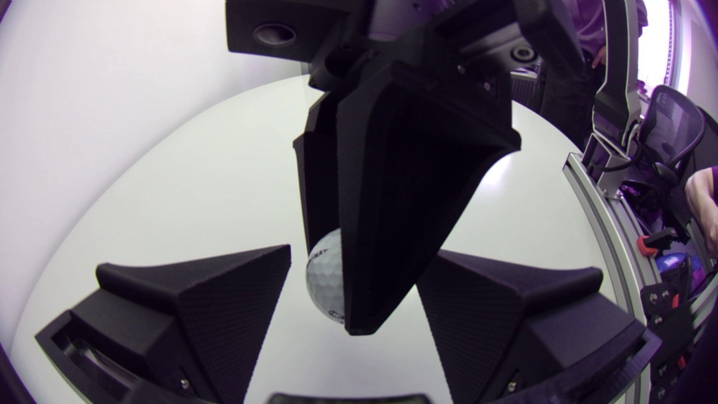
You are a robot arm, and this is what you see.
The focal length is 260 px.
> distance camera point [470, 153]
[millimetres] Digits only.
73
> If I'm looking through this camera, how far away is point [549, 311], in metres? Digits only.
0.042
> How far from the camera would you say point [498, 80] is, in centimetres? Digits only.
6.2
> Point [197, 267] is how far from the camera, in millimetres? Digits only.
64
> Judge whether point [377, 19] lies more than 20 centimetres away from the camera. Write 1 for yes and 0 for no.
0
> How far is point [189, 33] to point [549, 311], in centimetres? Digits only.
82.2
